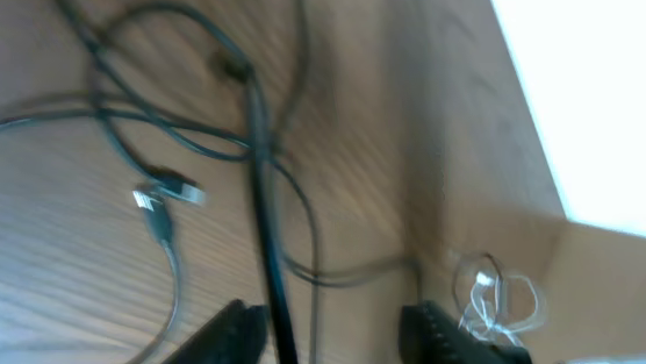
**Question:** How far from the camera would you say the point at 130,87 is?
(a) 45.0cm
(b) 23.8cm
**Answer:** b

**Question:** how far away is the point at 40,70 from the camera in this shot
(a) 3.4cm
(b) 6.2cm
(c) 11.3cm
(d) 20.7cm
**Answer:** d

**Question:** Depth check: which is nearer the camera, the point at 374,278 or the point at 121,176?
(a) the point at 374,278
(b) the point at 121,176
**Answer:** b

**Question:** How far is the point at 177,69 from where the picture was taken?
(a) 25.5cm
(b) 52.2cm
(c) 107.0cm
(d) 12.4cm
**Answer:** a

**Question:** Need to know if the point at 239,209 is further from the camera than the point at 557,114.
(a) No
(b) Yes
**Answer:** a

